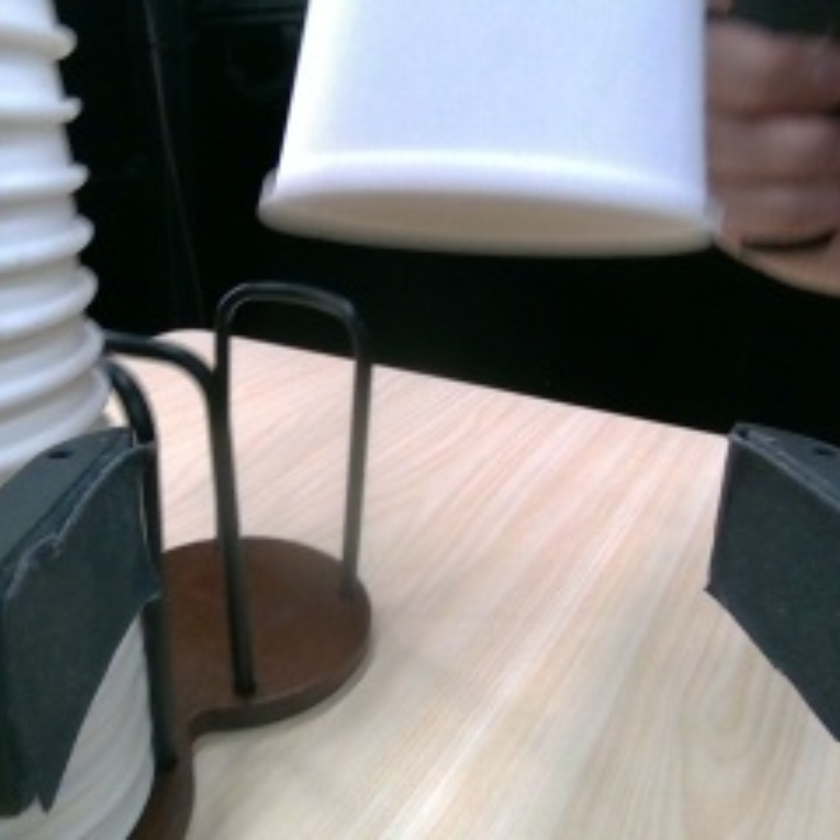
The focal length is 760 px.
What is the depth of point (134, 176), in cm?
148.4
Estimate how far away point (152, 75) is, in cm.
142.0
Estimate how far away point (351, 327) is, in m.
0.27
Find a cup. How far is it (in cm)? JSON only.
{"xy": [502, 113], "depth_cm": 11.5}
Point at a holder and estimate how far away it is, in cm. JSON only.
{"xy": [292, 614], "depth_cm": 29.3}
